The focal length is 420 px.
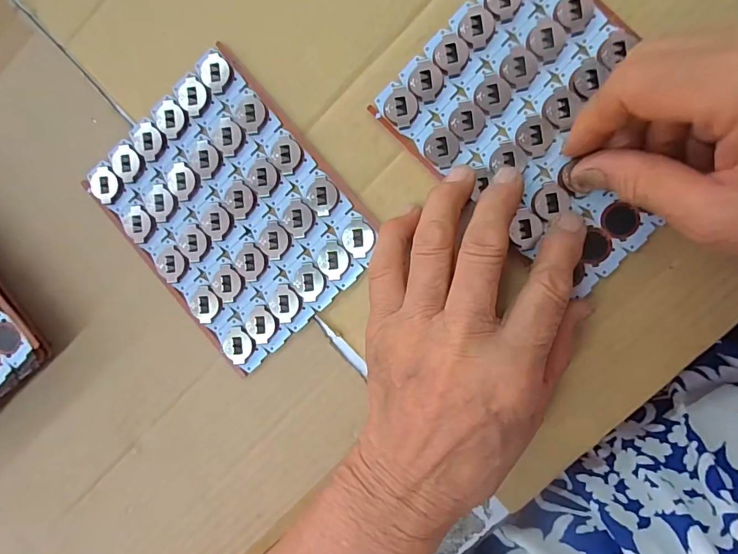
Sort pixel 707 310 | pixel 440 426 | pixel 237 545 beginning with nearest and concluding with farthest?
pixel 440 426 < pixel 707 310 < pixel 237 545

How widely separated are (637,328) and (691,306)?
0.028 metres

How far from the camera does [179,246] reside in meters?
0.243

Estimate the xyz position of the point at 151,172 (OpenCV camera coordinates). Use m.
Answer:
(-0.125, -0.060, 0.247)

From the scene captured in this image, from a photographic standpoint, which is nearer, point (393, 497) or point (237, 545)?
point (393, 497)

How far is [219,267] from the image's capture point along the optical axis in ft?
0.791

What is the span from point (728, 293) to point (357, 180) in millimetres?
198

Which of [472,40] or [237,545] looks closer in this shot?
[472,40]

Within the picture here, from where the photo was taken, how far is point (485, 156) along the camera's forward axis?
22.3cm

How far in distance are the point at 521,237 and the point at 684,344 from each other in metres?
0.099

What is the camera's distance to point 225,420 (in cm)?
24.5

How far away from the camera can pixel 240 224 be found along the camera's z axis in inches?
9.42

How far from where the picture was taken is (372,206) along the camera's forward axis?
0.757 feet

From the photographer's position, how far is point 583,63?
213 millimetres

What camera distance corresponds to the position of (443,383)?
0.567ft

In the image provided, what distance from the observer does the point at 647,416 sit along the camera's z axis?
0.245 meters

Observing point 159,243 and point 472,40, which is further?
point 159,243

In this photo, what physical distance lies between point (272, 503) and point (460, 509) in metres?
0.115

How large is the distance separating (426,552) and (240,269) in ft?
0.554

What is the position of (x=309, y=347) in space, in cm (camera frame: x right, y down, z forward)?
(-3.4, 4.0, 24.0)

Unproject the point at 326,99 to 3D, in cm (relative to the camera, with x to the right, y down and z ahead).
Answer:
(-2.4, -9.8, 23.9)

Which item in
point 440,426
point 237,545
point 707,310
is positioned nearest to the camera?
point 440,426

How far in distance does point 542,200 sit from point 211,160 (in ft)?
0.589
